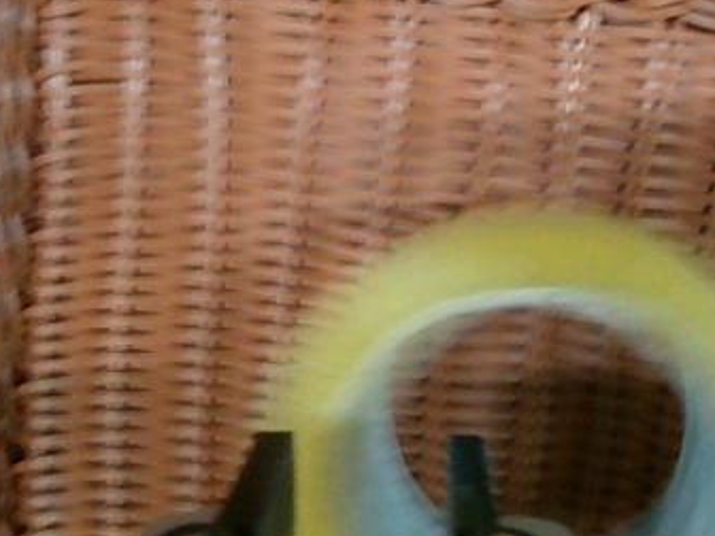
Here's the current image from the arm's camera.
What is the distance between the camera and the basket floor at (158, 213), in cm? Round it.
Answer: 22
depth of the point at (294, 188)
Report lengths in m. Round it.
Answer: 0.21
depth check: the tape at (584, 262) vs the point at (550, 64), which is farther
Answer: point at (550, 64)
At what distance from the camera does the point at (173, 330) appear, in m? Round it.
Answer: 0.22
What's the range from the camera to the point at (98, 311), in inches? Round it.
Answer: 9
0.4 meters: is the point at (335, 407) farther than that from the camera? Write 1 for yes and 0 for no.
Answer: 0
